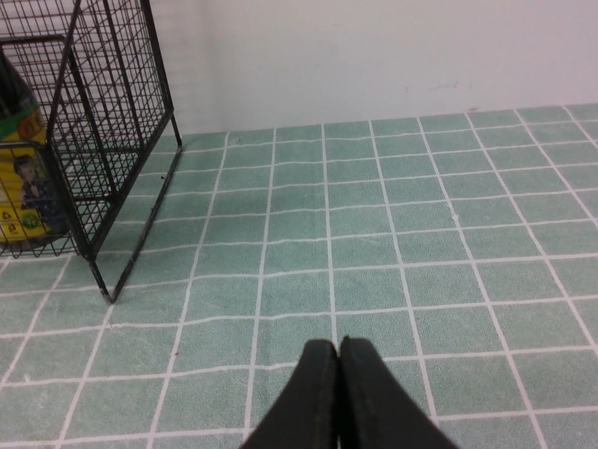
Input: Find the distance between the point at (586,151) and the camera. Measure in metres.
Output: 0.491 metres
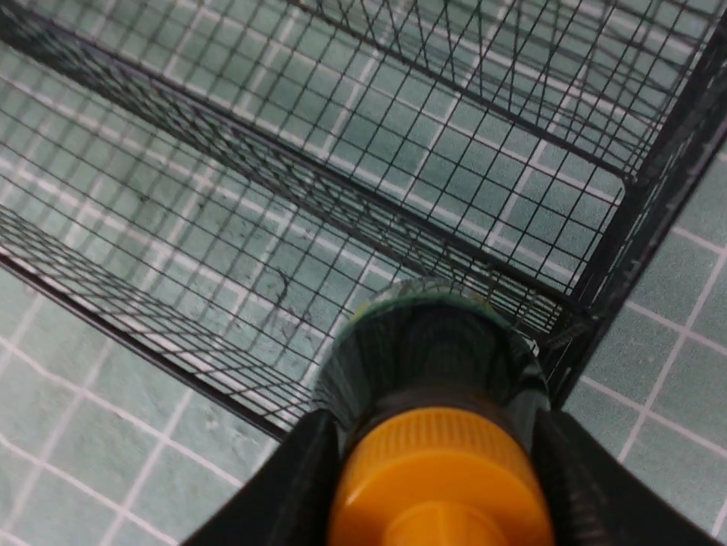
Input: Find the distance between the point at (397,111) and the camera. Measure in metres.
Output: 0.340 metres
